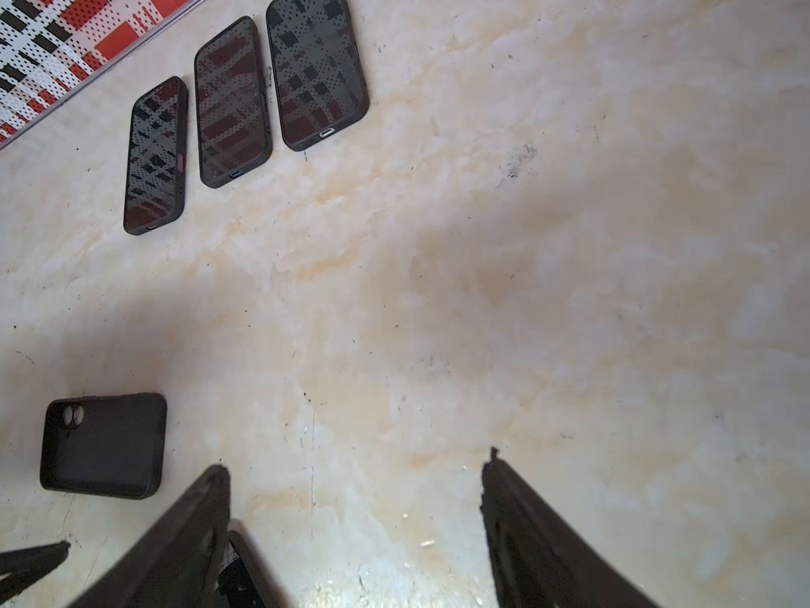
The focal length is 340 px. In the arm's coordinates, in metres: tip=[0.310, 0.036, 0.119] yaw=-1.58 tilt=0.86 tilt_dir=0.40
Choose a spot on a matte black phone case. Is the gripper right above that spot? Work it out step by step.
Matte black phone case: at (100, 457)
Spot straight below the gripper: (432, 450)
Error right in the image: about -0.288 m
Error up in the image: about -0.017 m
Image right, in the arm's axes = (cos(yaw), sin(yaw)) = (cos(-1.58), sin(-1.58)) = (-0.009, -1.000)
Image up, in the arm's axes = (-sin(yaw), cos(yaw)) = (1.000, -0.009)
Move = error right * image right + error up * image up = -0.288 * (-0.009, -1.000) + (-0.017) * (1.000, -0.009) = (-0.014, 0.288) m
Target = tip + move = (0.310, 0.036) + (-0.014, 0.288) = (0.296, 0.324) m
Distance to move = sqrt((-0.014)^2 + 0.288^2) = 0.288 m
Lined up (within 0.02 m)? 0.288 >= 0.02, so no
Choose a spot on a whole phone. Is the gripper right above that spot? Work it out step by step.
Whole phone: at (158, 125)
Spot straight below the gripper: (432, 450)
Error right in the image: about -0.254 m
Error up in the image: about 0.279 m
Image right, in the arm's axes = (cos(yaw), sin(yaw)) = (cos(-1.58), sin(-1.58)) = (-0.009, -1.000)
Image up, in the arm's axes = (-sin(yaw), cos(yaw)) = (1.000, -0.009)
Move = error right * image right + error up * image up = -0.254 * (-0.009, -1.000) + 0.279 * (1.000, -0.009) = (0.281, 0.251) m
Target = tip + move = (0.310, 0.036) + (0.281, 0.251) = (0.591, 0.287) m
Distance to move = sqrt(0.281^2 + 0.251^2) = 0.377 m
Lined up (within 0.02 m)? 0.377 >= 0.02, so no
